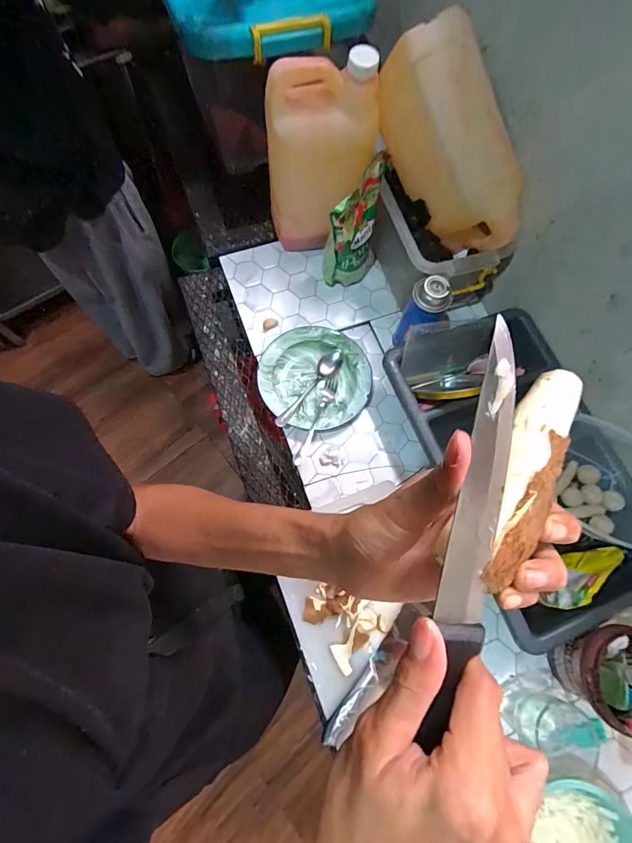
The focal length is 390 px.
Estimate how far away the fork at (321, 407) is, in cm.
73.4
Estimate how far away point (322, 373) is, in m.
0.725
